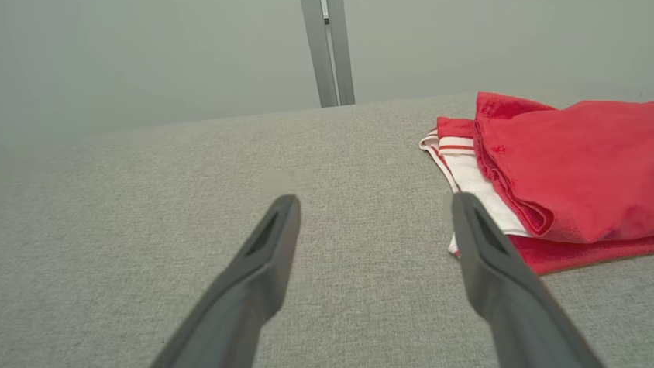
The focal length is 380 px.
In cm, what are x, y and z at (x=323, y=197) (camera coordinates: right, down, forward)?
(-0.2, 1.1, 31.6)

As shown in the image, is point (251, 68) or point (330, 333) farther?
point (251, 68)

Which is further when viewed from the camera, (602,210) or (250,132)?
(250,132)

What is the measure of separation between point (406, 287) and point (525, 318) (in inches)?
6.63

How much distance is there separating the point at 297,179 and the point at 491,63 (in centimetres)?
59.2

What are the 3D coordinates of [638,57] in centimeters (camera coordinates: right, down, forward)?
(63.5, -25.8, 70.8)

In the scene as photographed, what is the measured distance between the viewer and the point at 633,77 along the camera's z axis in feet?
2.383

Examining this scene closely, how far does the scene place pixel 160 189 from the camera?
367 millimetres

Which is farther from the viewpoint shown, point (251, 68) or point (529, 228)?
point (251, 68)

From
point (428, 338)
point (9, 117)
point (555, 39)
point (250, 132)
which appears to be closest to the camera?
point (428, 338)

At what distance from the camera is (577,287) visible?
0.701 feet

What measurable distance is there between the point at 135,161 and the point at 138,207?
10.0 centimetres

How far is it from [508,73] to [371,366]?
73.1 cm

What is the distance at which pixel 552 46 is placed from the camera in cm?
71.4

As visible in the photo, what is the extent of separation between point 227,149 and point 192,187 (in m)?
0.072

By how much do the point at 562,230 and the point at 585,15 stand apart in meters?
0.687

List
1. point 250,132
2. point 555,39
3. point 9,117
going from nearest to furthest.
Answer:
point 250,132 < point 555,39 < point 9,117

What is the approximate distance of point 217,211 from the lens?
32.3cm

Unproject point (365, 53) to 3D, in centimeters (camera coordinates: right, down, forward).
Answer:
(7.7, -26.1, 75.7)

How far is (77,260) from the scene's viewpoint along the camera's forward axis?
0.301m

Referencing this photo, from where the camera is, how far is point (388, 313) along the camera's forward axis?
222 mm

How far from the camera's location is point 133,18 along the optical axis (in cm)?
74.7

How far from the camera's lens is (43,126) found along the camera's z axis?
0.887 meters
